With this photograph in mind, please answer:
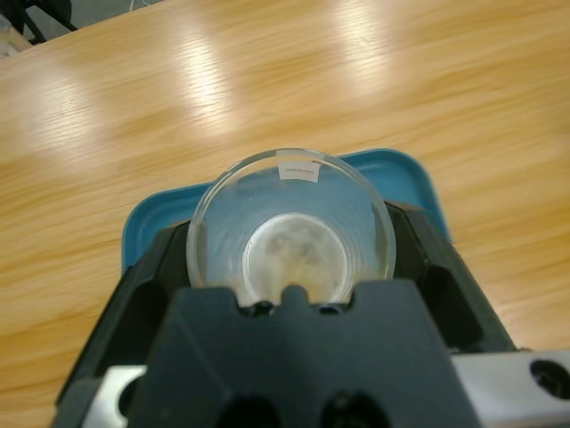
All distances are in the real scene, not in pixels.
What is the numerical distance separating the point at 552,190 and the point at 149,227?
313 millimetres

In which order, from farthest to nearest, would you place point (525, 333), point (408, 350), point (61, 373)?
point (61, 373) → point (525, 333) → point (408, 350)

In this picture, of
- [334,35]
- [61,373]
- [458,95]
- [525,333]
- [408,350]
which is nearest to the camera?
[408,350]

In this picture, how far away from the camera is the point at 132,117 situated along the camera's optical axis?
9.95 inches

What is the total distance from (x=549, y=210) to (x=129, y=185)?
336mm

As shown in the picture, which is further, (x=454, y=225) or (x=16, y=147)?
(x=16, y=147)

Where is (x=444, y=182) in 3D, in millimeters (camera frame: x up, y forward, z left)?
(38, 204, -119)

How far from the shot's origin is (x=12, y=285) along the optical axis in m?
0.221

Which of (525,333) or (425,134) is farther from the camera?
(425,134)

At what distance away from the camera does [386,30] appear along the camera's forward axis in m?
0.247

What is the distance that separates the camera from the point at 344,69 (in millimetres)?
241

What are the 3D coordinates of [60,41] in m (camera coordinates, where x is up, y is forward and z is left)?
(0.221, 0.295, 0.268)

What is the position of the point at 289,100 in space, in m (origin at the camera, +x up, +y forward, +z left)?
(0.118, 0.238, 0.001)

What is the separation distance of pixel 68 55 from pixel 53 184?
16.1 centimetres

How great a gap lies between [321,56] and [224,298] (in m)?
0.265

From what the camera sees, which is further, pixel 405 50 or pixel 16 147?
pixel 16 147

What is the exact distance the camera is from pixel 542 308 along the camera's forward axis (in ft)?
0.571

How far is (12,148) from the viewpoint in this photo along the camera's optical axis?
0.262m

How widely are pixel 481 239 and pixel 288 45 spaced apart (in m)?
0.241

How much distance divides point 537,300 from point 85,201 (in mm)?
362

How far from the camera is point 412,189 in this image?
7.95 inches

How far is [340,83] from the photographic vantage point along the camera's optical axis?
0.237 m

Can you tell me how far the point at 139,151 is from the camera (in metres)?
0.242
